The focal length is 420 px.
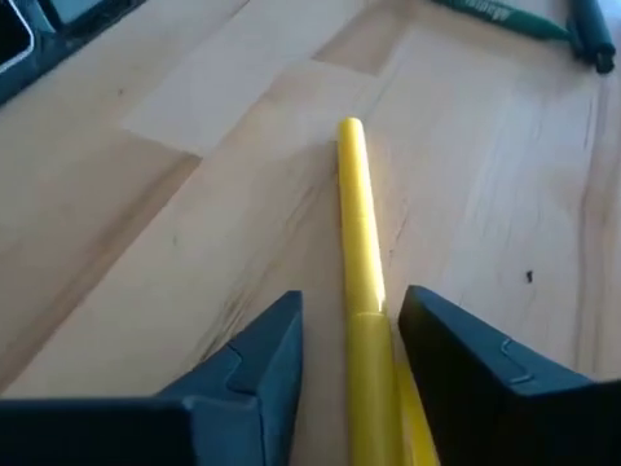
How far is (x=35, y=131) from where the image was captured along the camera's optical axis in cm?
10.1

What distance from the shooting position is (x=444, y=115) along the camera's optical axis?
0.10m

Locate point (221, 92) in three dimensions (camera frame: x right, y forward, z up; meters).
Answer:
(-0.022, 0.105, 0.035)

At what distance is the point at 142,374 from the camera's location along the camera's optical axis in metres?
0.07

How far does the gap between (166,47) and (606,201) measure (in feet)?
0.37

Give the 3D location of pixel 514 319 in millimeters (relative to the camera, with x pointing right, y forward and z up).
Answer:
(37, 76, -16)

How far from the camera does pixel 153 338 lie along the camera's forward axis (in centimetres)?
7.6

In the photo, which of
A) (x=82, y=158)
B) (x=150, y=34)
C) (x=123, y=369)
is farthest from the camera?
(x=150, y=34)

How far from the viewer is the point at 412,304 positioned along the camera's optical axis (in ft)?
0.23

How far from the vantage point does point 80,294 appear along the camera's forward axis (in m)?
0.08

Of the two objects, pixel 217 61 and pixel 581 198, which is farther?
pixel 217 61

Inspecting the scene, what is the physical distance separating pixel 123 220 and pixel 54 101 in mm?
43

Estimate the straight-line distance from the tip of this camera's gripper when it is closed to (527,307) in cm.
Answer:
4.4

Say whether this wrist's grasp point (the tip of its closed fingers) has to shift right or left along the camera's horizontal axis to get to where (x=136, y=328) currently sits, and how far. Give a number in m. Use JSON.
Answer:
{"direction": "left", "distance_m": 0.042}

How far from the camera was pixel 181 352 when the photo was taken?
2.95 inches

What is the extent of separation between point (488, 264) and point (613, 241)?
1.03 inches

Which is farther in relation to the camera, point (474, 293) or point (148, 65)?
point (148, 65)

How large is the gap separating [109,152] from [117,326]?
0.04 m

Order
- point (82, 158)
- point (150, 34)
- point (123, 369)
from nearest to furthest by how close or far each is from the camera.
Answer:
point (123, 369) → point (82, 158) → point (150, 34)

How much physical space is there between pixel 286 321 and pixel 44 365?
0.05 meters

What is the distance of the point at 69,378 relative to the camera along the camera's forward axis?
7.3 centimetres

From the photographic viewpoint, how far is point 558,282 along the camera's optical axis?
79 mm

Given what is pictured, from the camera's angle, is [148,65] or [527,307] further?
[148,65]

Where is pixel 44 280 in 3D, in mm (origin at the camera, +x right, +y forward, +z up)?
(-52, 82, -9)

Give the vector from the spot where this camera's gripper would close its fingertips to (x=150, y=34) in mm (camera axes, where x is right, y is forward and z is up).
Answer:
(-55, 8, 74)
